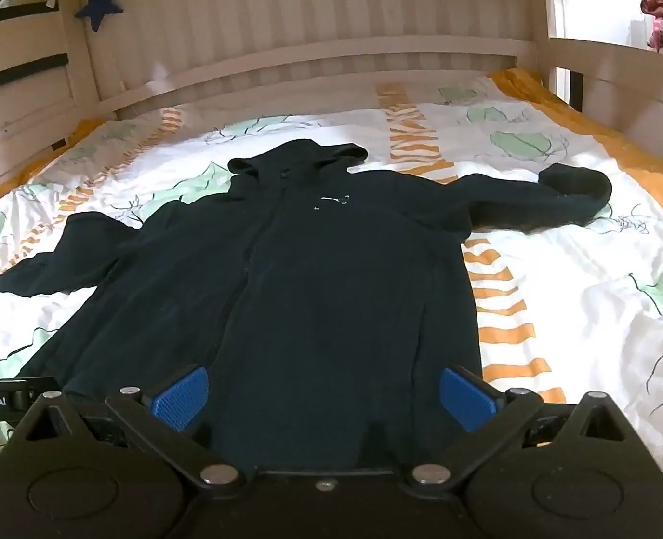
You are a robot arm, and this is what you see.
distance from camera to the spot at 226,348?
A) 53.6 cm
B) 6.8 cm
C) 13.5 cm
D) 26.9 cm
D
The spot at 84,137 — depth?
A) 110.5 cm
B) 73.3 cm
A
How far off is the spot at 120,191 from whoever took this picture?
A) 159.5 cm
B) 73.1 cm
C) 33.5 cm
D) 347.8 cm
B
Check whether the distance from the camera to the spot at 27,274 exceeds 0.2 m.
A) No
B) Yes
B
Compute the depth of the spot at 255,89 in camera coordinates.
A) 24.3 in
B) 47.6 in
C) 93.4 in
B
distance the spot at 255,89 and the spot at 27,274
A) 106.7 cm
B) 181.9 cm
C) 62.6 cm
A
